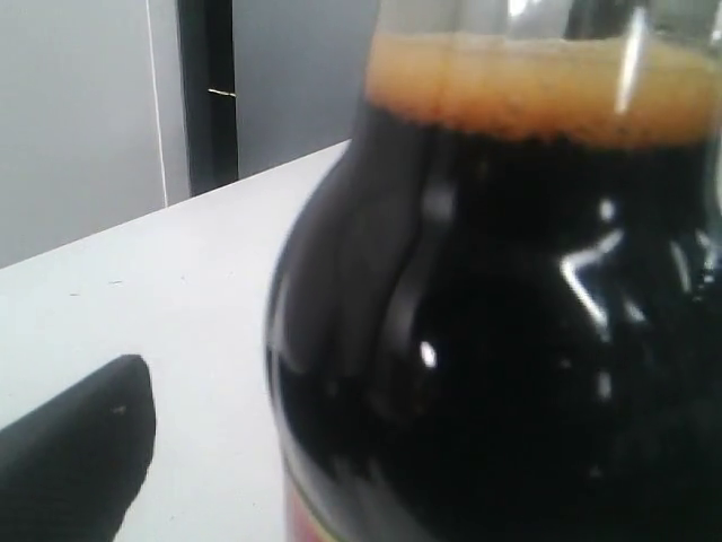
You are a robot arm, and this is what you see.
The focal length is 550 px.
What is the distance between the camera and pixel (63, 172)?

32 inches

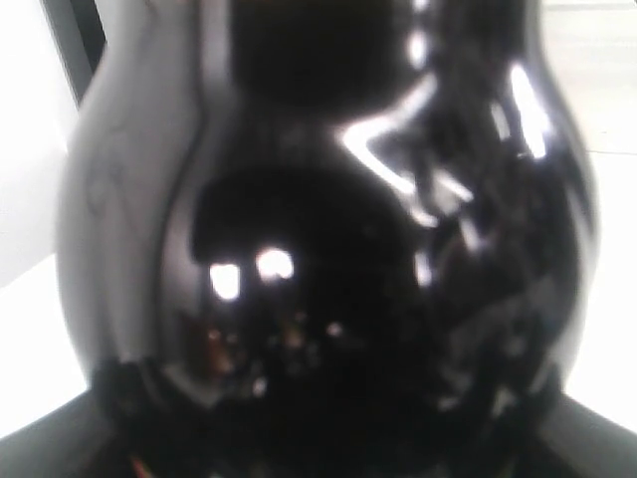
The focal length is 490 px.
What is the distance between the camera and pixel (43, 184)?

36 inches

